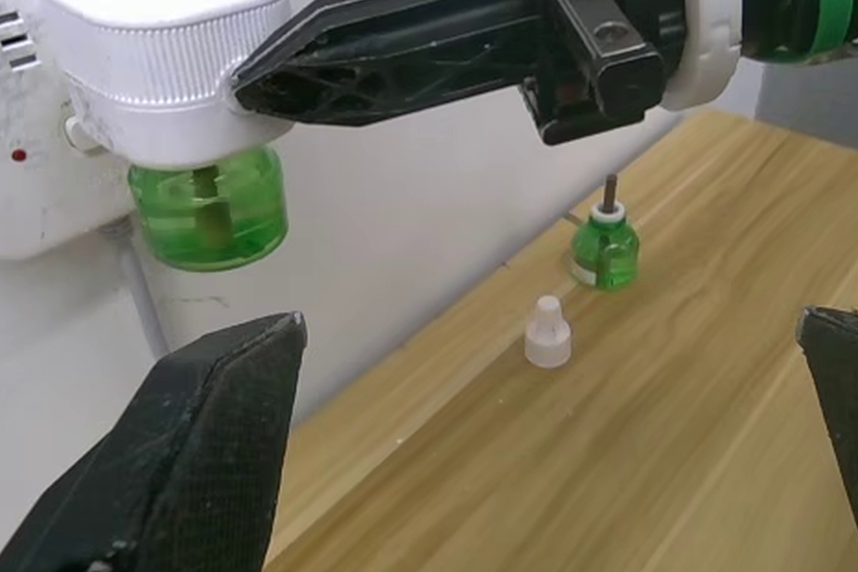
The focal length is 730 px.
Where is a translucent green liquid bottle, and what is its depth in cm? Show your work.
Pixel: (214, 217)
Edge pixels: (142, 223), (284, 202)
Size in the image = √((284 - 142)² + (223 - 202)²) = 144 px
Real size ≈ 4.0 cm
Distance = focal length × real size / size in the image = 730 × 4.0 / 144 = 20.3 cm
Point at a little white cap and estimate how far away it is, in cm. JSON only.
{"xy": [551, 337], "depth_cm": 41.7}
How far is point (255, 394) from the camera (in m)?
0.08
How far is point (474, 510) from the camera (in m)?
0.35
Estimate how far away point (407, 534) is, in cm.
34.4
